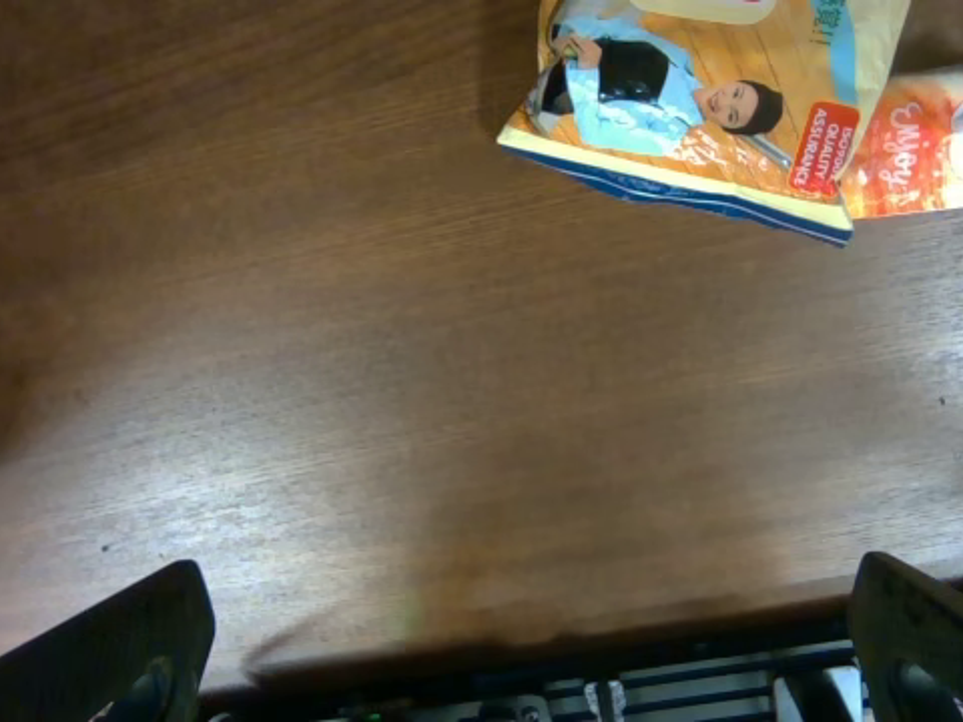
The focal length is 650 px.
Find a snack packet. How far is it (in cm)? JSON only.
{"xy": [701, 103], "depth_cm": 21.7}
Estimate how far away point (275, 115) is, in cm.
27.6
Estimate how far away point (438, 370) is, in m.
0.319
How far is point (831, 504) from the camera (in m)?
0.339
